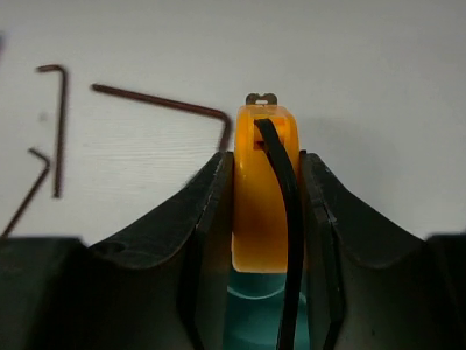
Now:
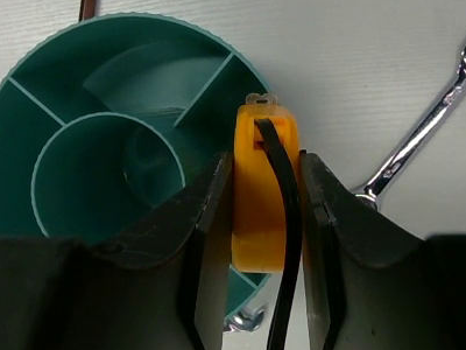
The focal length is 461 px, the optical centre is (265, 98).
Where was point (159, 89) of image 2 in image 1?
hidden
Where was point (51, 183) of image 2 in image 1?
hidden
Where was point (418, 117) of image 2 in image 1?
hidden
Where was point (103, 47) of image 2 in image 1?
hidden
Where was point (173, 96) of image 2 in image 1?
hidden
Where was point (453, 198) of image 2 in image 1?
out of view
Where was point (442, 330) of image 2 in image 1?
on the gripper
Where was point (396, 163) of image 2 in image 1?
hidden
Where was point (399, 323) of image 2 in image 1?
on the gripper
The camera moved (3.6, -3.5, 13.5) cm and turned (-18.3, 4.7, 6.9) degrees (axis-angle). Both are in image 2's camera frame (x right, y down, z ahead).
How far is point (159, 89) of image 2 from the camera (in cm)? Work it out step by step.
In image 1: hidden, so can't triangulate
Estimated depth ≈ 27.6 cm
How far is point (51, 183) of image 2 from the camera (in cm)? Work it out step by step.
In image 1: hidden, so can't triangulate
Estimated depth ≈ 18.9 cm
